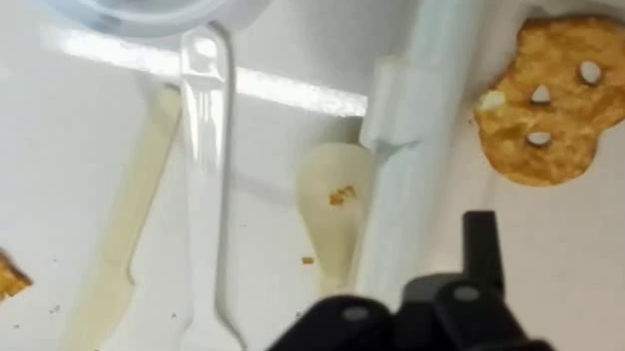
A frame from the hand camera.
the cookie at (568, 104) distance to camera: 22.2 centimeters.
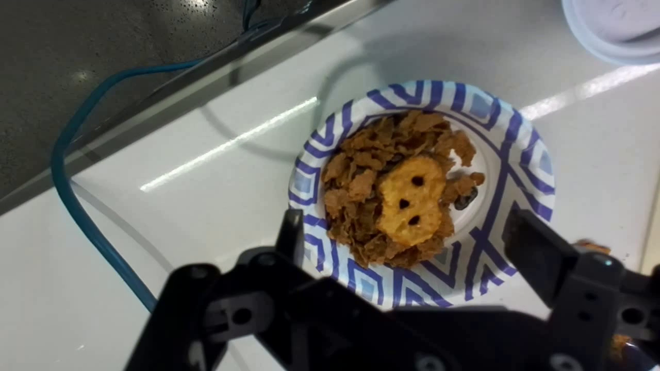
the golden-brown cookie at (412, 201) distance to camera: 23.7 centimeters.
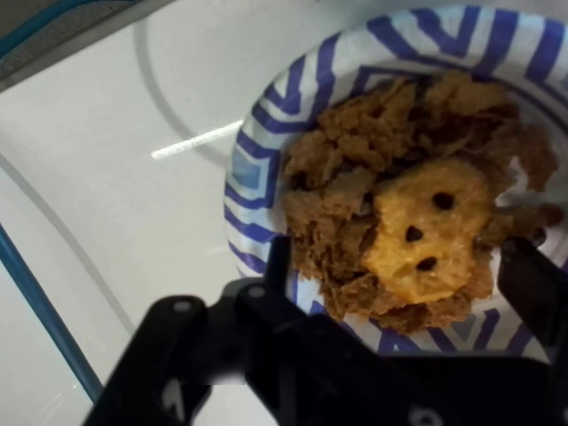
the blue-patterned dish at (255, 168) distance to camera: 15.0 centimeters.
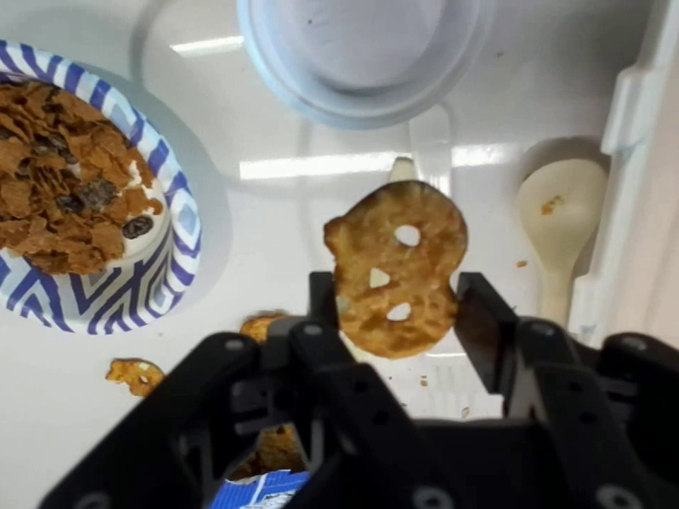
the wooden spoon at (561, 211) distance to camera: 23.9 centimeters.
